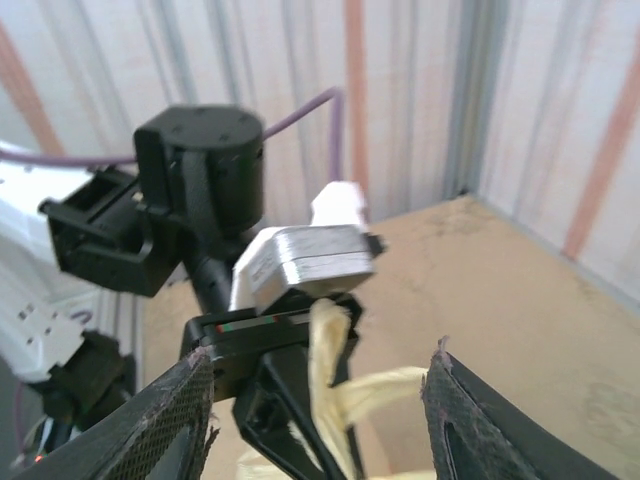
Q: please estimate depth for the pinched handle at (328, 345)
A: 16.1 centimeters
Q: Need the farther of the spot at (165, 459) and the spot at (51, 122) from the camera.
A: The spot at (51, 122)
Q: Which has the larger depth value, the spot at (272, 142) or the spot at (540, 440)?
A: The spot at (272, 142)
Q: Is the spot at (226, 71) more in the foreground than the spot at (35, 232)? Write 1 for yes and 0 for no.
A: 0
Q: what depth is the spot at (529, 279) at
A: 65.7 centimeters
